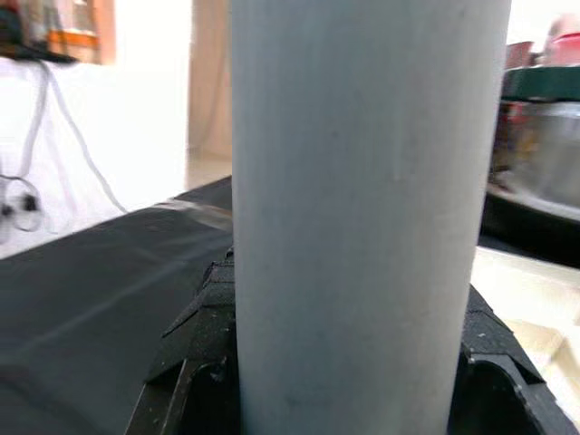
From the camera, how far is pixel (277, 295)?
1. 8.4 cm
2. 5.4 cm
2.
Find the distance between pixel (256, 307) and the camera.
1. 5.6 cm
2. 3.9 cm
1.
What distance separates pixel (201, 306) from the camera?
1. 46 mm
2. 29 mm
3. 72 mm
3.
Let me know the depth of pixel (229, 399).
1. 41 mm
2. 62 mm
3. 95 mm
2.
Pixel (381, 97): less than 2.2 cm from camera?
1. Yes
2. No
2.
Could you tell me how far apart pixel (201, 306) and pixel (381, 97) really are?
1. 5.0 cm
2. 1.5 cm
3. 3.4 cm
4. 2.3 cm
1.
